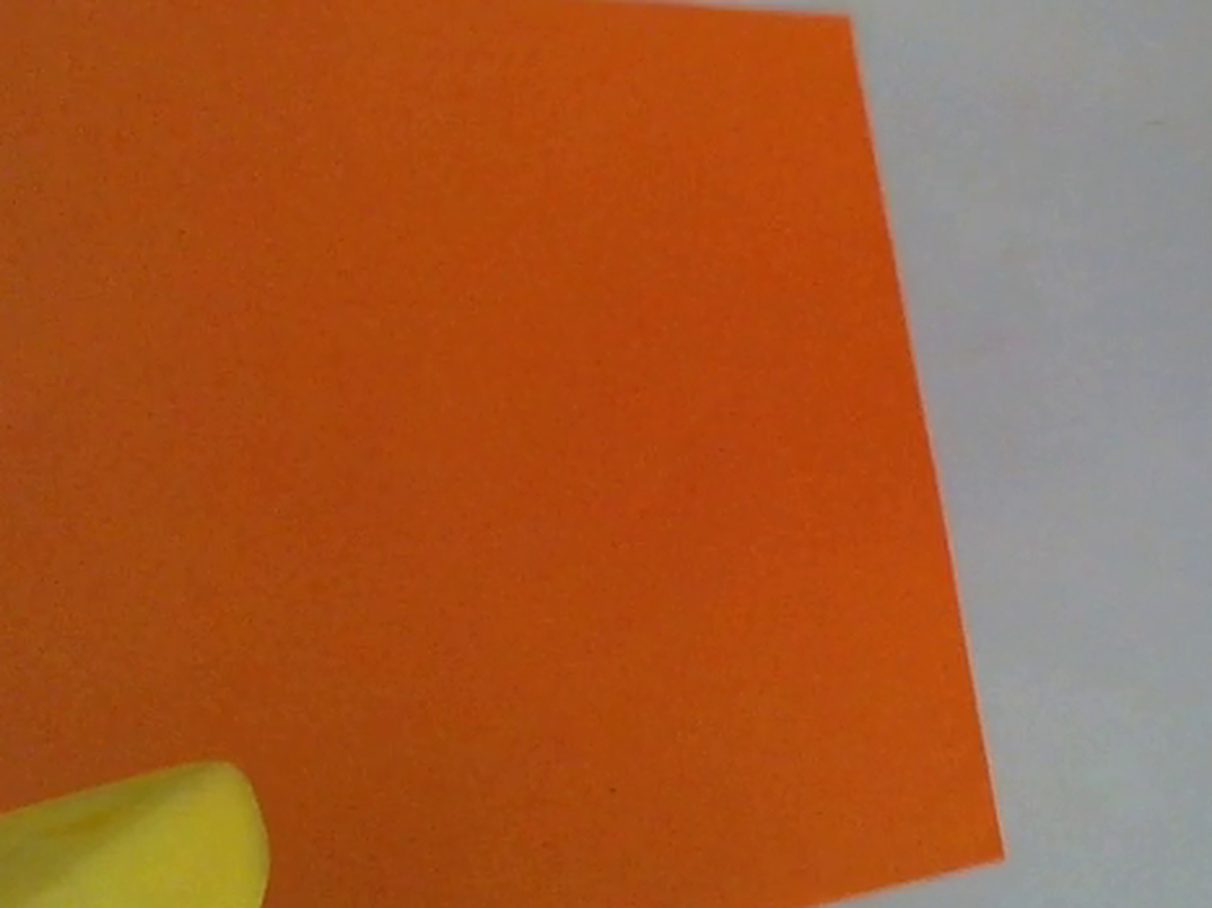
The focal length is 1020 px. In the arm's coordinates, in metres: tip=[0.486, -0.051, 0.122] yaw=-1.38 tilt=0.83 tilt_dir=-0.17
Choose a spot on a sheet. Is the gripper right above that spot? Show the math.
Sheet: pixel (416, 465)
Going straight down, the gripper lands at: (568, 793)
Gap right in the image ≈ -0.031 m
Gap up in the image ≈ 0.058 m
Image right, in the arm's axes = (cos(yaw), sin(yaw)) = (cos(-1.38), sin(-1.38)) = (0.190, -0.982)
Image up, in the arm's axes = (-sin(yaw), cos(yaw)) = (0.982, 0.190)
Move = gap right × image right + gap up × image up = -0.031 × (0.190, -0.982) + 0.058 × (0.982, 0.190) = (0.051, 0.041) m
Target = tip + move = (0.486, -0.051) + (0.051, 0.041) = (0.537, -0.010) m
Length of the move = √(0.051² + 0.041²) = 0.065 m
Lined up (within 0.02 m)? 0.065 ≥ 0.02, so no
